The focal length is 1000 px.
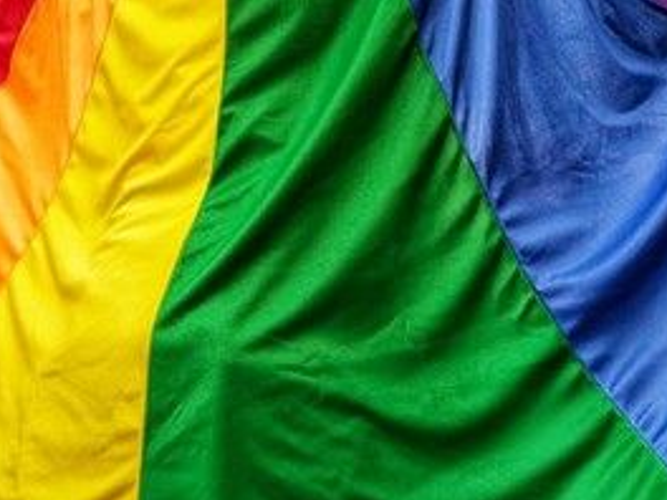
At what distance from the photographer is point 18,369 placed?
155 cm

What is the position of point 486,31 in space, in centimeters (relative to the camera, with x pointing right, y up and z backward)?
(24, 35, -167)

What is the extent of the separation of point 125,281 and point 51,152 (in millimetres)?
478

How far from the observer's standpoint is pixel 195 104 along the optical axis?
1.57 metres

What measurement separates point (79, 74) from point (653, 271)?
3.39 feet

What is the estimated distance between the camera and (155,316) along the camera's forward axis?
4.62ft

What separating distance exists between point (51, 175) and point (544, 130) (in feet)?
2.81

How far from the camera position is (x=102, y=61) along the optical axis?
1.76 meters

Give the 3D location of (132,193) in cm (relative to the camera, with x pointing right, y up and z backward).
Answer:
(-32, 9, -158)

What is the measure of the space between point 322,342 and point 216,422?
0.62ft

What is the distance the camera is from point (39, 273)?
1.65m

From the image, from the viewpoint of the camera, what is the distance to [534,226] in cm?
161

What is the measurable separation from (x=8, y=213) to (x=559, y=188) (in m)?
0.97

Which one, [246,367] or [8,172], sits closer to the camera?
[246,367]

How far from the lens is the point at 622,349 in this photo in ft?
5.18

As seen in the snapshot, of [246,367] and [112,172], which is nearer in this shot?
[246,367]

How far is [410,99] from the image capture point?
1617 millimetres

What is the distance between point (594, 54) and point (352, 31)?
0.40 m

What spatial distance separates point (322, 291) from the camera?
1.43m

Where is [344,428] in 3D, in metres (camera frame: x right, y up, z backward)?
(0.01, -0.24, -1.40)

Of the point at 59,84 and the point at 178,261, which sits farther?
the point at 59,84
